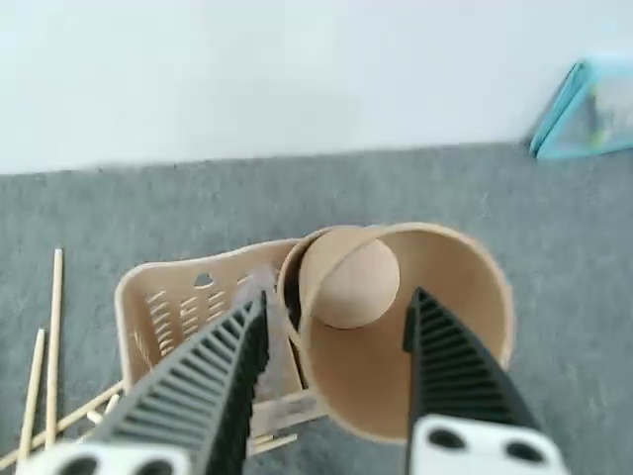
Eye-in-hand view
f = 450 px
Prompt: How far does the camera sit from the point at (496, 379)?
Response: 3.6 inches

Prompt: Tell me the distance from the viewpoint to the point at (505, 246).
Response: 15.9 inches

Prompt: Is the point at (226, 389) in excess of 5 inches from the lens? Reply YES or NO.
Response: NO

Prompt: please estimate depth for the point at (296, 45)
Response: 14.5 inches

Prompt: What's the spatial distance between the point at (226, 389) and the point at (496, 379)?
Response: 2.2 inches

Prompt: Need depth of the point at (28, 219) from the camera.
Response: 14.7 inches

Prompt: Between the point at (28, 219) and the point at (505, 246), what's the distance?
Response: 16.1 inches

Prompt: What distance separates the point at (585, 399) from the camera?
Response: 14.7 inches

